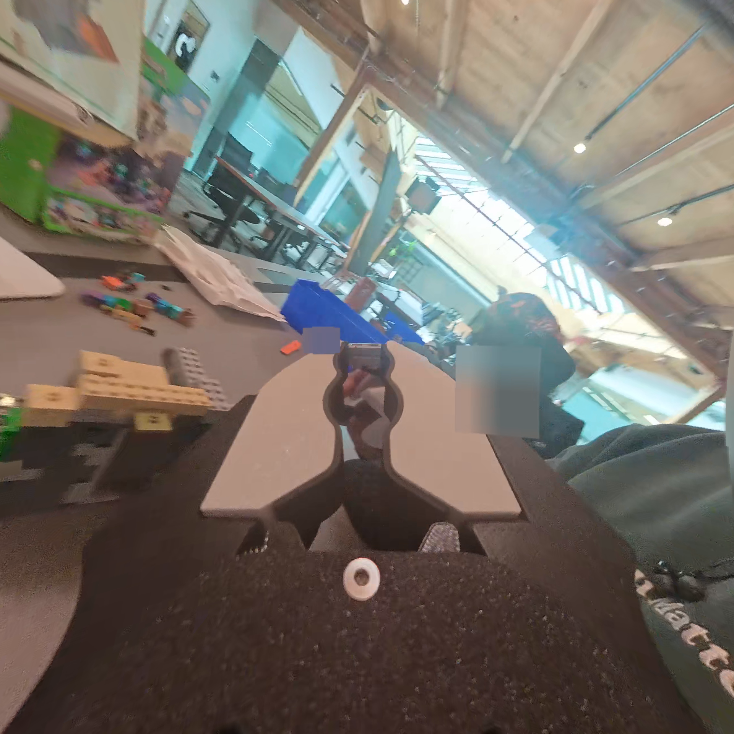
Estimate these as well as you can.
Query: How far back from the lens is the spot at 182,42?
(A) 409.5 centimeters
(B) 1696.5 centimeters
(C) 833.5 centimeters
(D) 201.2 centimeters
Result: (A) 409.5 centimeters
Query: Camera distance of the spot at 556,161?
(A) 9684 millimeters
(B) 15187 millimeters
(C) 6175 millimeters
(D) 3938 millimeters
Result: (D) 3938 millimeters
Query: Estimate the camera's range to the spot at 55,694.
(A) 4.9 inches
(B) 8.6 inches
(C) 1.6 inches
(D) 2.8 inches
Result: (C) 1.6 inches
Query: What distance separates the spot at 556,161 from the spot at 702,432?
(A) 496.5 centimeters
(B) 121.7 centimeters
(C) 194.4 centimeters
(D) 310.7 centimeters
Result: (A) 496.5 centimeters
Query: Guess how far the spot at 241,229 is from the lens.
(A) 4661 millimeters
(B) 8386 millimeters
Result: (A) 4661 millimeters
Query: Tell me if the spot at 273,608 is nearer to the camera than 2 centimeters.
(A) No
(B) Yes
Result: (A) No
